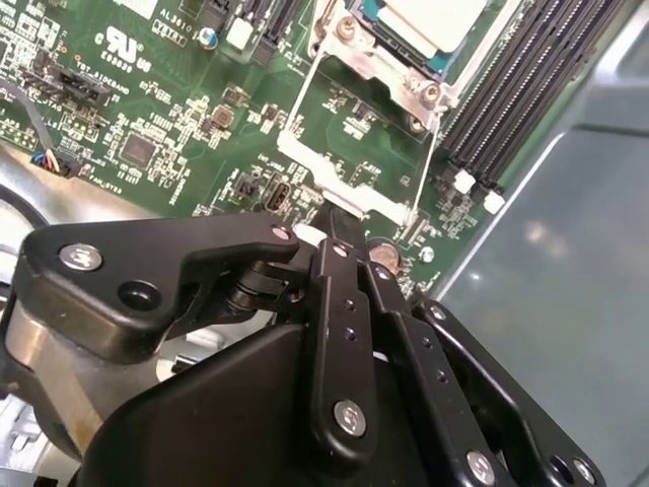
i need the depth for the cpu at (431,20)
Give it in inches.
6.4 inches
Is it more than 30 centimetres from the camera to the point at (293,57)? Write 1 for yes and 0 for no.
0
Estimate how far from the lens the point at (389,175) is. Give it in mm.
193 millimetres
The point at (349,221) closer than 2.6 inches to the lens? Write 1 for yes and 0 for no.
0
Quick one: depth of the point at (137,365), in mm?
67 millimetres
